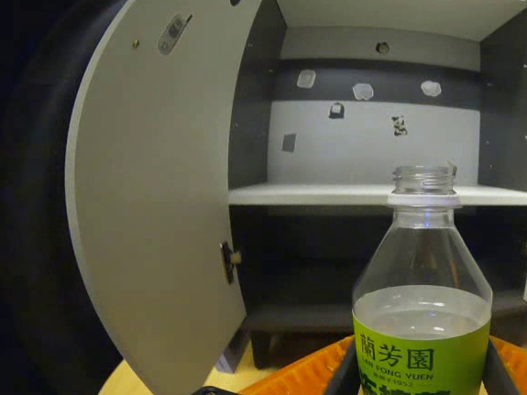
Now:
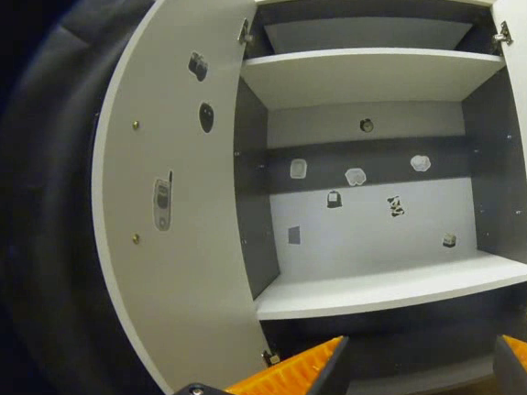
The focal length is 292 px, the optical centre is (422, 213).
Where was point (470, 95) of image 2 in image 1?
[490, 36]
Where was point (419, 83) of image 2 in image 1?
[442, 13]
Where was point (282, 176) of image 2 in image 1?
[289, 84]
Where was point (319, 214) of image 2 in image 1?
[318, 124]
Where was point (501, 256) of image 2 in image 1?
[503, 187]
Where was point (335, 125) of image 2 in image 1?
[352, 44]
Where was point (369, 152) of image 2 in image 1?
[381, 72]
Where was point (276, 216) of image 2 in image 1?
[274, 122]
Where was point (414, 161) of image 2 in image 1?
[425, 86]
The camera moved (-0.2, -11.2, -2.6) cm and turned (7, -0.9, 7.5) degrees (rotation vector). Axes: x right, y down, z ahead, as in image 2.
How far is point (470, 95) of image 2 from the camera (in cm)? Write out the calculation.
In image 1: (490, 36)
Lens distortion: too large to triangulate
Depth by eye ≈ 65.2 cm
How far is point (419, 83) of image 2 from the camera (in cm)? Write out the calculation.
In image 1: (442, 13)
Lens distortion: too large to triangulate
Depth by eye ≈ 57.2 cm
